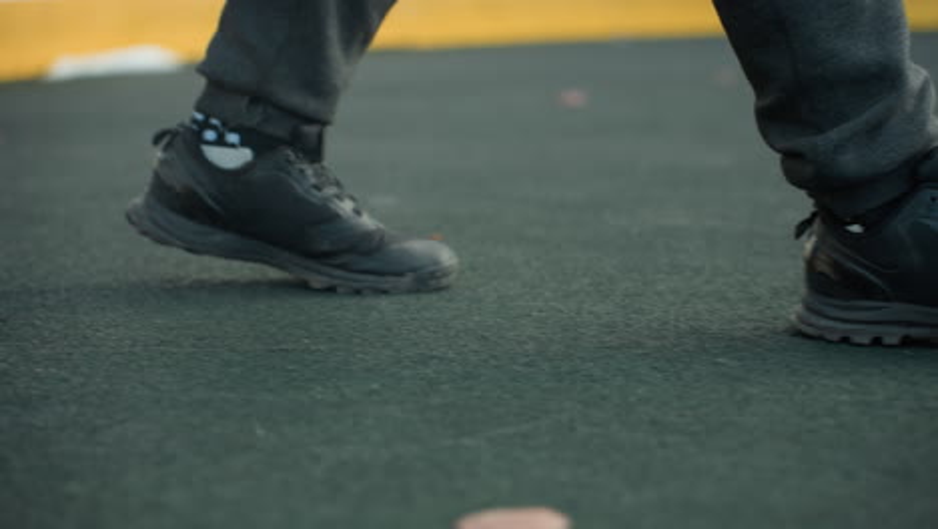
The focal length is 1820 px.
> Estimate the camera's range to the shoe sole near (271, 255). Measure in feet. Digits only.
5.3
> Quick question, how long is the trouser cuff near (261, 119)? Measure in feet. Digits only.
0.4
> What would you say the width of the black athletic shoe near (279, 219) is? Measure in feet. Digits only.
0.3
